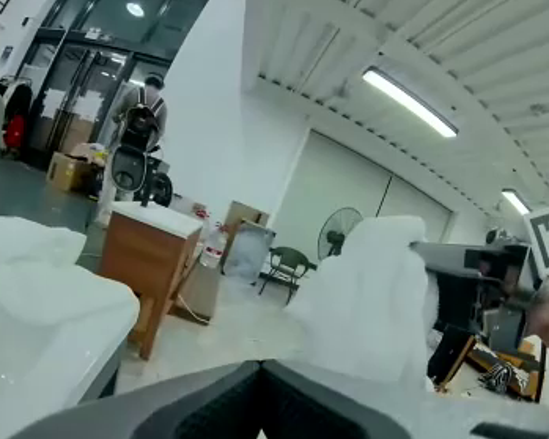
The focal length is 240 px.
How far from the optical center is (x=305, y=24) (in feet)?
6.870

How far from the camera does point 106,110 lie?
3455mm

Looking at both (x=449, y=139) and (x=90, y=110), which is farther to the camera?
(x=90, y=110)

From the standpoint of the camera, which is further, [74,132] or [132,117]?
[74,132]

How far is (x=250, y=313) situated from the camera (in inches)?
91.19

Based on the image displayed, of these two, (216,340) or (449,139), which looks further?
(449,139)

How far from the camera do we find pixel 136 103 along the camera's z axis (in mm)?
2069

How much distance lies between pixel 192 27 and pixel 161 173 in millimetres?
2845

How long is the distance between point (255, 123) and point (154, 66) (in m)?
2.155

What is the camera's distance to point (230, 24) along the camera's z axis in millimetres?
3405

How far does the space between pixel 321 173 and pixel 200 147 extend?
1996 mm

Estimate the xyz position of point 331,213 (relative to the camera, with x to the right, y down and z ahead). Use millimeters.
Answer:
(965, -114, 4036)

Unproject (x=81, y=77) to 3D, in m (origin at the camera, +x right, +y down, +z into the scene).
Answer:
(-3.472, -2.723, 3.289)

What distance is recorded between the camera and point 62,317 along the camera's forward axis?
0.718 feet

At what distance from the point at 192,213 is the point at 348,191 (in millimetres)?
2606

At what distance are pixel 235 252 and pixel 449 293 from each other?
120.06 inches

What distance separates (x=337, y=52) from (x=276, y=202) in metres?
2.240

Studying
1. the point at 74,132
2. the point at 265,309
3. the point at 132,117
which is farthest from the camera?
the point at 74,132

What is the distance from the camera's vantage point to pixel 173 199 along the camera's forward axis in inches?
112.07

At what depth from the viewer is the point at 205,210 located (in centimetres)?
343.7

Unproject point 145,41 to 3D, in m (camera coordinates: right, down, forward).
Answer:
(-2.267, -3.324, 3.500)

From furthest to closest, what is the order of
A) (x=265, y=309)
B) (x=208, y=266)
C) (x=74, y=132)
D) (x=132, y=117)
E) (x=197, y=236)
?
(x=74, y=132), (x=208, y=266), (x=265, y=309), (x=132, y=117), (x=197, y=236)

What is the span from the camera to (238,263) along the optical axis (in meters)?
3.195
